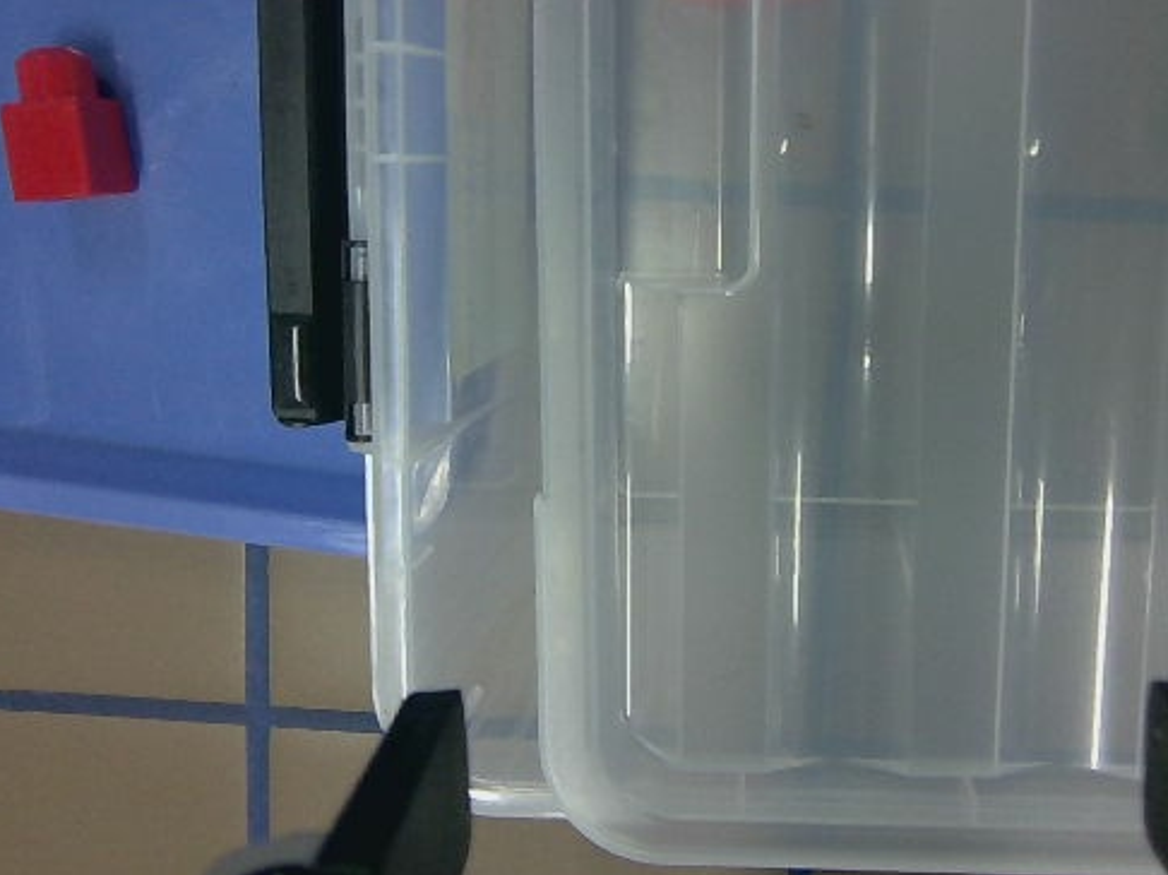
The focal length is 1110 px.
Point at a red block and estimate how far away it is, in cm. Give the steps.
Position in the image: (68, 138)
Opposite edges: (54, 49), (75, 199)
Size in the image = √((75 − 54)² + (199 − 49)²) = 151 px
Real size ≈ 5.9 cm
Distance from the camera = focal length × real size ÷ size in the image = 1110 × 5.9 ÷ 151 = 43.4 cm
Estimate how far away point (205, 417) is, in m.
0.460
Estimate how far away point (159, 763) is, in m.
0.487
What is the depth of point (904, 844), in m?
0.302
